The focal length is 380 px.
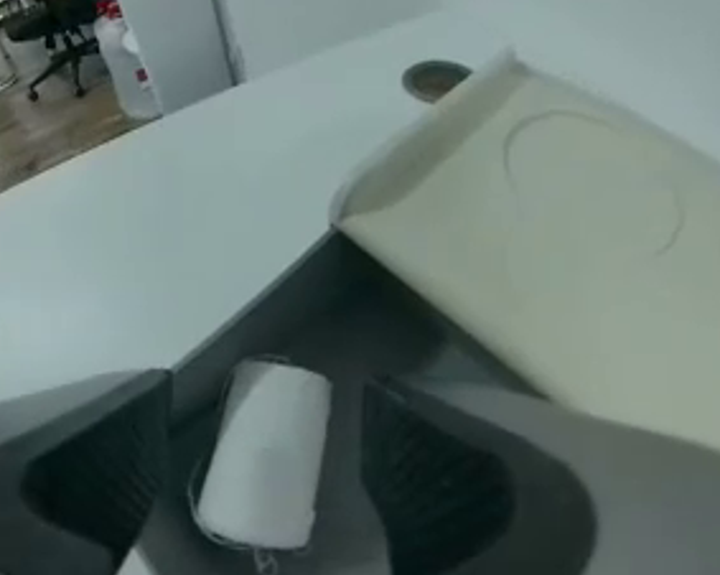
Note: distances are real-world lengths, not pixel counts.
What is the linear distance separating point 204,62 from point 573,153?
1143mm

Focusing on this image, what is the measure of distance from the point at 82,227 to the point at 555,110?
0.873 ft

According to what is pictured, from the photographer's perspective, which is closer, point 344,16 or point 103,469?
point 103,469

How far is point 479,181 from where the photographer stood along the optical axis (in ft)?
0.437

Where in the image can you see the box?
[647, 263]

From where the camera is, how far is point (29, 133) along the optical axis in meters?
1.224

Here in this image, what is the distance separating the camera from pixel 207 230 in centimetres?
20.0

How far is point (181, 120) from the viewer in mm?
252

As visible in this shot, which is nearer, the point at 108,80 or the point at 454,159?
the point at 454,159

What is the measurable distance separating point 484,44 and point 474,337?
0.286 m

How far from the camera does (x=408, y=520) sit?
0.090 meters

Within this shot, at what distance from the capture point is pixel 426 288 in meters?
0.117

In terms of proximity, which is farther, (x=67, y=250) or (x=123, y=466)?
(x=67, y=250)

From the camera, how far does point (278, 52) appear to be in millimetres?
708

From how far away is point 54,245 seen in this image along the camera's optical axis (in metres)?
0.193

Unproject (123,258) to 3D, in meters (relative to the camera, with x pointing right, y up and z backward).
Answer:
(-0.131, 0.011, -0.190)

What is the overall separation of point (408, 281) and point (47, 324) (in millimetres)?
187

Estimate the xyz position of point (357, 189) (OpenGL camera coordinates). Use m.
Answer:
(0.000, 0.033, -0.130)
